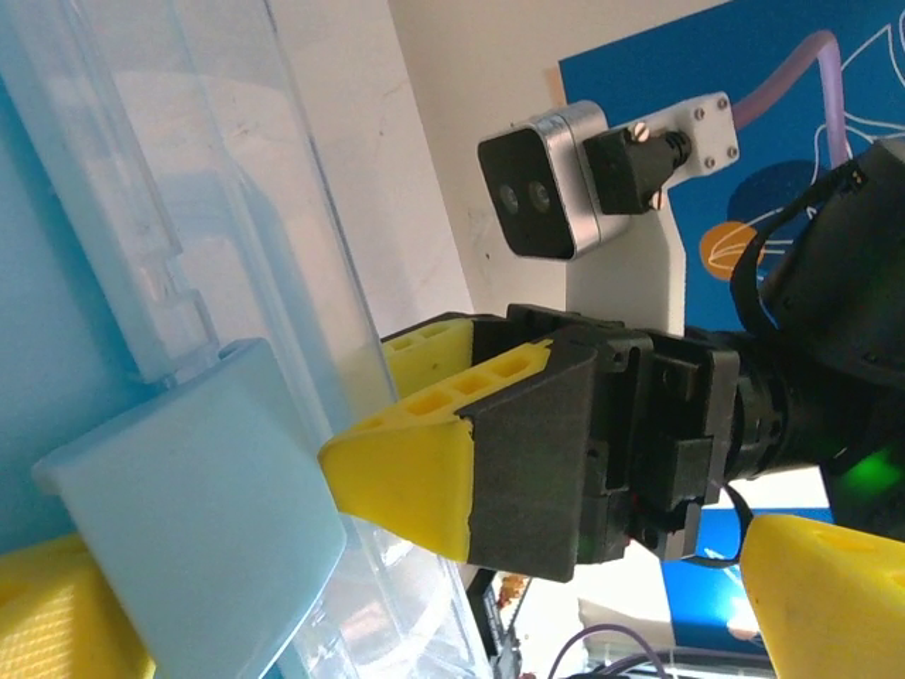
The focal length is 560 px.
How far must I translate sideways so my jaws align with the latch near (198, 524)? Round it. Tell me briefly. 4 cm left, more or less.
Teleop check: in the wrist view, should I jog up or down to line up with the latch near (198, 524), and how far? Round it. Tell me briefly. Roughly 1 cm up.
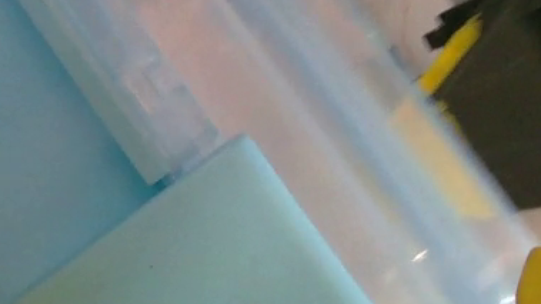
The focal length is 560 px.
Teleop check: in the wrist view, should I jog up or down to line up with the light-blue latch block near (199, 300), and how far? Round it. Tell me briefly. Roughly 1 cm down.
